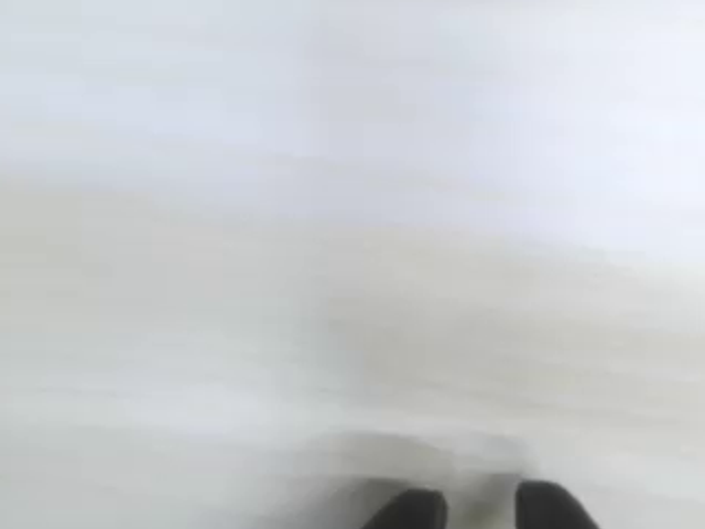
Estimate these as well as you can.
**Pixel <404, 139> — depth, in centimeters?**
Looks like 11.8 cm.

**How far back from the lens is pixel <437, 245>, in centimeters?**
It's about 11.9 cm away.

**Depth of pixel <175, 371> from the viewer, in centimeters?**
I'd say 11.9 cm.

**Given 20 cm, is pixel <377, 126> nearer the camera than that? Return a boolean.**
True

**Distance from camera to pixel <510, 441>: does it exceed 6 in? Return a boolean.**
False

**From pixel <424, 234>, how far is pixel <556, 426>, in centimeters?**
The distance is about 3.7 cm.

